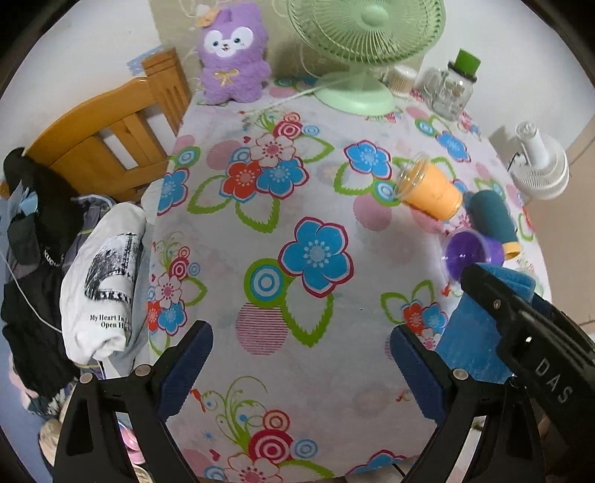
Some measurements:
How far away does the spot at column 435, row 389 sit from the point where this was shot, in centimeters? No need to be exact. 6 centimeters.
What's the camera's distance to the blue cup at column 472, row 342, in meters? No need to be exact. 0.10 meters.
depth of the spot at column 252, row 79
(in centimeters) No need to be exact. 32 centimeters.
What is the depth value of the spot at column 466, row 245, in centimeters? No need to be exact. 23 centimeters.
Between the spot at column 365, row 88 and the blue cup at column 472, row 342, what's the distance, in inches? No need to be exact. 19 inches.
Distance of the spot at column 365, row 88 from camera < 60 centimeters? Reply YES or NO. YES.
